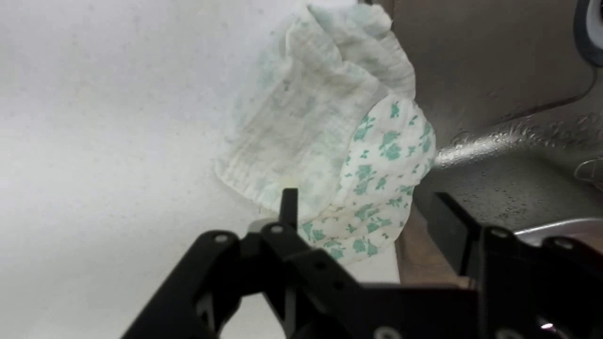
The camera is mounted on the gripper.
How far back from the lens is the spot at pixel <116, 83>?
The spot at pixel <116, 83> sits about 10.3 inches away.
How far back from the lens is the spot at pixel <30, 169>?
The spot at pixel <30, 169> sits about 11.6 inches away.
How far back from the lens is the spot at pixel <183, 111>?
The spot at pixel <183, 111> sits about 10.9 inches away.
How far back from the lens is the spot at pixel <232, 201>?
The spot at pixel <232, 201> sits about 12.7 inches away.
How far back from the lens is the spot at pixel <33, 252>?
The spot at pixel <33, 252> sits about 13.4 inches away.
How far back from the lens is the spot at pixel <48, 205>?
The spot at pixel <48, 205> sits about 12.3 inches away.
